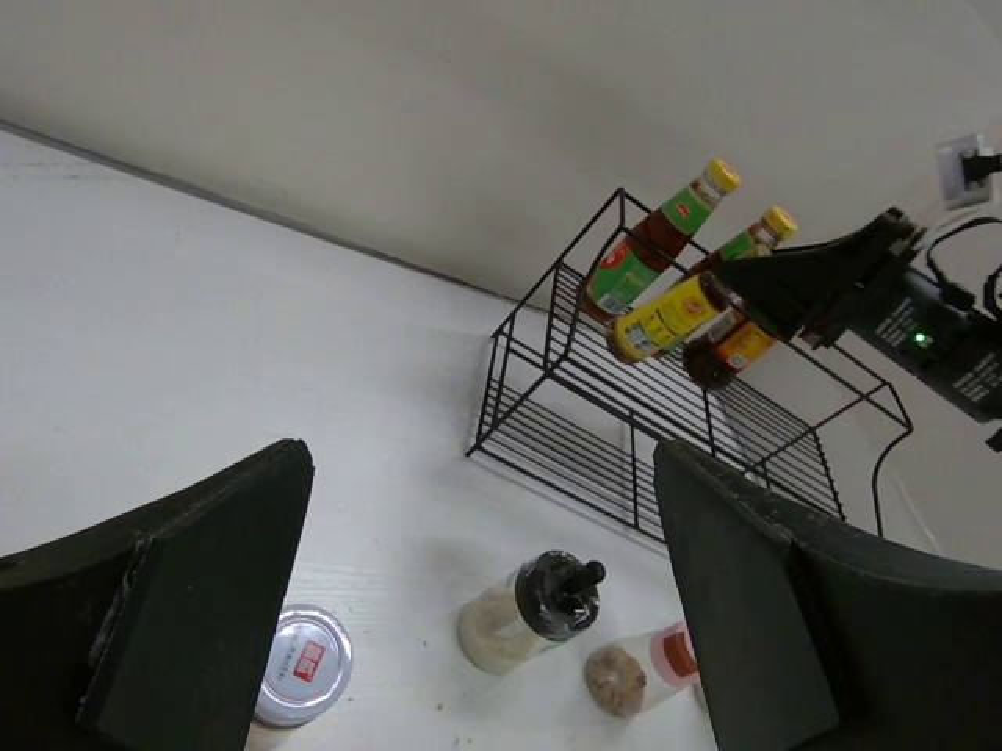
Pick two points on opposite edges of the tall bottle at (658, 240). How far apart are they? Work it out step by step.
Actual size ≈ 4.7 cm
Opposite edges: (640, 222), (675, 257)
Apparent size = √((675 - 640)² + (257 - 222)²) = 49 px
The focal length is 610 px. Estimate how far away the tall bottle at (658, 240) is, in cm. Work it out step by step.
Distance from the camera = focal length · actual size / apparent size = 610 · 4.7 / 49 = 58.5 cm
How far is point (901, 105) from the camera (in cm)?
74.3
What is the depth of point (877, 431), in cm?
88.1
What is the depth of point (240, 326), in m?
0.558
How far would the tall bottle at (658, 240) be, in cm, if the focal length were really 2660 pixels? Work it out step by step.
Distance from the camera = focal length · actual size / apparent size = 2660 · 4.7 / 49 = 255.1 cm
